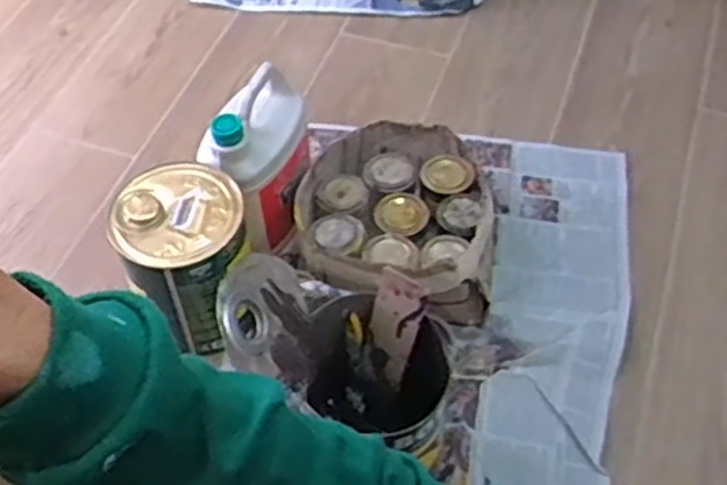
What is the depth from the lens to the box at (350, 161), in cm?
117.4
